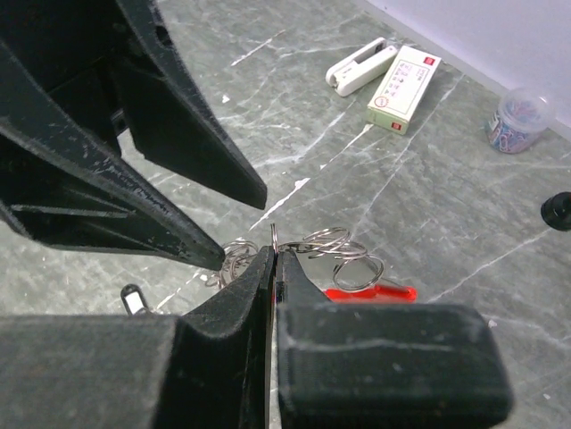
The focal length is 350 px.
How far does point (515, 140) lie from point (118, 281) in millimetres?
503

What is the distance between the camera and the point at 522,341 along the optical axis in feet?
1.163

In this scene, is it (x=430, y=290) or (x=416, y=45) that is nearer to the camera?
(x=430, y=290)

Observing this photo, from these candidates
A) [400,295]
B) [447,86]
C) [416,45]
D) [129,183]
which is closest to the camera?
[129,183]

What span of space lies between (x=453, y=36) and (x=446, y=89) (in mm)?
92

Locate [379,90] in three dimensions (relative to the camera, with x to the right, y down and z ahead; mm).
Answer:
(112, -155, 449)

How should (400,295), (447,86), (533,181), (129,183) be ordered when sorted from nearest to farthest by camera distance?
1. (129,183)
2. (400,295)
3. (533,181)
4. (447,86)

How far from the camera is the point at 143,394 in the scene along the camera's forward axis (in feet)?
0.096

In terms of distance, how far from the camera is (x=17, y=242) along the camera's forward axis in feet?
1.457

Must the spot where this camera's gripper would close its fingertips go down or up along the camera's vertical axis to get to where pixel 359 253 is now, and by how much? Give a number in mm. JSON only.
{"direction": "down", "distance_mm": 30}

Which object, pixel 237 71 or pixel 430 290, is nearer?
pixel 430 290

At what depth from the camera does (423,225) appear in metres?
0.411

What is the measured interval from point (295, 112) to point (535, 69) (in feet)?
1.041

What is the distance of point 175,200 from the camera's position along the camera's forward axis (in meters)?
0.449

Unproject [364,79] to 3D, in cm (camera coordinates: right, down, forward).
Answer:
(10.0, -18.3, 48.1)

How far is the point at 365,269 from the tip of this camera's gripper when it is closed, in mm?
265

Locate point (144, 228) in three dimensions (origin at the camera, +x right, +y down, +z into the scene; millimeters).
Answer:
(-58, 6, 137)

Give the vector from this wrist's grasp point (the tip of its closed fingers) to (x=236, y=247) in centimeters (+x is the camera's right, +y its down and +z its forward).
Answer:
(-6.3, 2.5, 26.8)

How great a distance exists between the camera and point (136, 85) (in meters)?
0.151

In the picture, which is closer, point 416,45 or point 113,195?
point 113,195

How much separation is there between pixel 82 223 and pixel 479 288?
14.98 inches

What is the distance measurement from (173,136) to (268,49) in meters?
0.436

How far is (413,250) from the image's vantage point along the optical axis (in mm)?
400

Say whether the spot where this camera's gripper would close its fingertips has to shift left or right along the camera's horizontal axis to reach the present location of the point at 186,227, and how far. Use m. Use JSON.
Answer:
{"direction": "left", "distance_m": 0.036}

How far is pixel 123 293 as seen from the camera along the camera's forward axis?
404mm

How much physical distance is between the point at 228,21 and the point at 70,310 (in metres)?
0.484

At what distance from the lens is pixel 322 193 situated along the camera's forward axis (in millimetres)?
438
